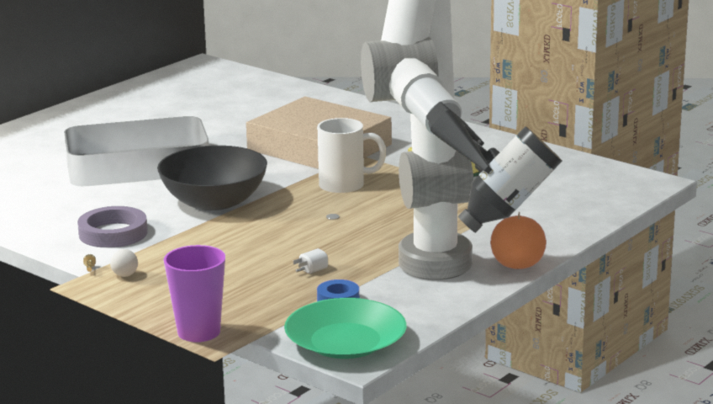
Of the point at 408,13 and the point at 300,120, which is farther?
the point at 300,120

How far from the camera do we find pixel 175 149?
8.862 ft

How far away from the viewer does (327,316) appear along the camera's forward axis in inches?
87.73

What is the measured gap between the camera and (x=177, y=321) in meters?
2.186

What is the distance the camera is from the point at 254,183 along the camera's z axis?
8.409 ft

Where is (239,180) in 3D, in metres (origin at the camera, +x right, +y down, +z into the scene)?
(-0.189, -0.035, 2.663)

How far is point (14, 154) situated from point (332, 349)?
916mm

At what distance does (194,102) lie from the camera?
10.047 ft

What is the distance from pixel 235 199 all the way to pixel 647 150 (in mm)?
1607

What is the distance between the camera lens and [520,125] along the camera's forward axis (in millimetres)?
3798

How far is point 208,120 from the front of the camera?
2970 millimetres

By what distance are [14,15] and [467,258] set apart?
1041 mm

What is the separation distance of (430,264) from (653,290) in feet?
6.185

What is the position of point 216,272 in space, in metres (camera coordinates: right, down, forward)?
(-0.182, 0.091, 2.151)

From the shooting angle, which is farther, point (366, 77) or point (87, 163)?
point (87, 163)

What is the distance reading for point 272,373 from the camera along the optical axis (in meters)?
4.053

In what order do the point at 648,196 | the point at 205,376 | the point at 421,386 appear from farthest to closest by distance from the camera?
the point at 421,386 > the point at 205,376 > the point at 648,196
